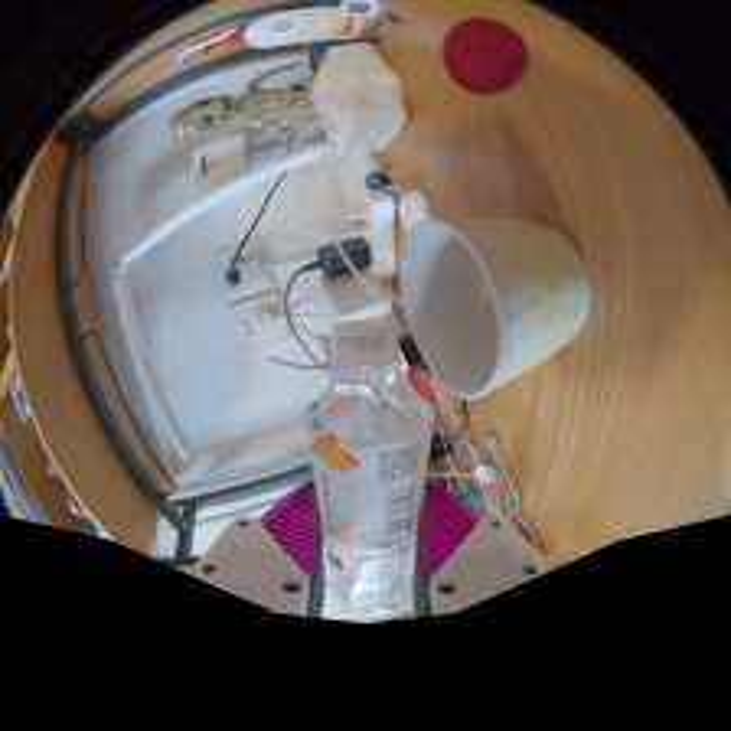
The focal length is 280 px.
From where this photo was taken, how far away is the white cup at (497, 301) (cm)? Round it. Roughly 10 centimetres from the viewpoint.
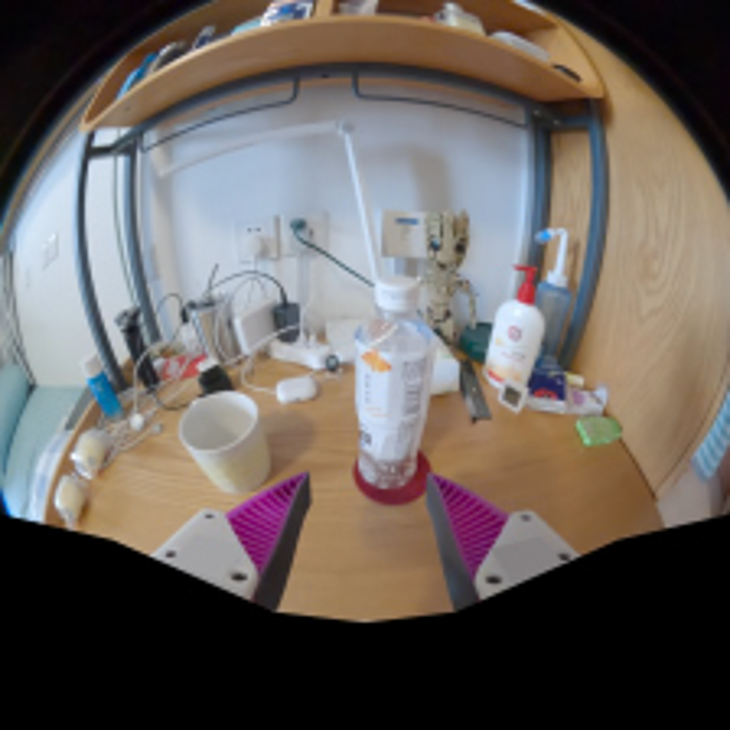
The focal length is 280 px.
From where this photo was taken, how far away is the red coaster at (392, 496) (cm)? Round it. Roughly 27 centimetres from the viewpoint.
